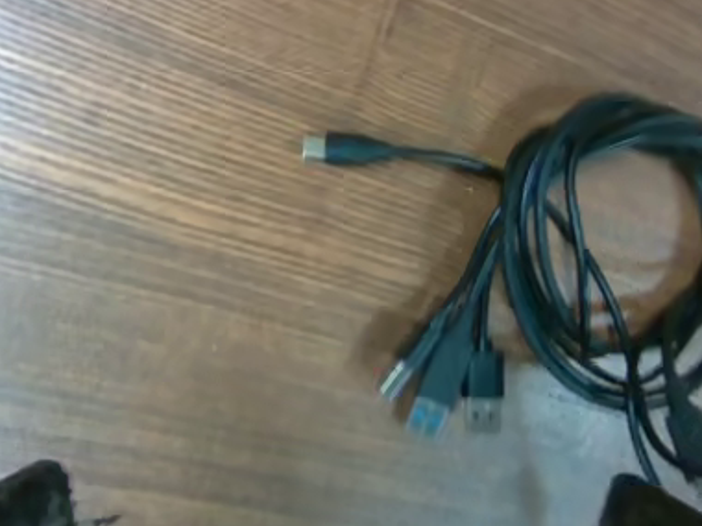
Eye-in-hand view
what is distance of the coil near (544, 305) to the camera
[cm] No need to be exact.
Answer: The depth is 21cm.
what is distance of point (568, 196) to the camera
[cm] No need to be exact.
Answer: The depth is 20cm.
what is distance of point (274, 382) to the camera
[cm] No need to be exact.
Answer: The depth is 20cm.
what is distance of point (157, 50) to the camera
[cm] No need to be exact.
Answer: The depth is 18cm.
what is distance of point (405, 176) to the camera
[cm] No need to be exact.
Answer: The depth is 21cm.
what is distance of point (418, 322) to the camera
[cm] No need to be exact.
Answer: The depth is 21cm.
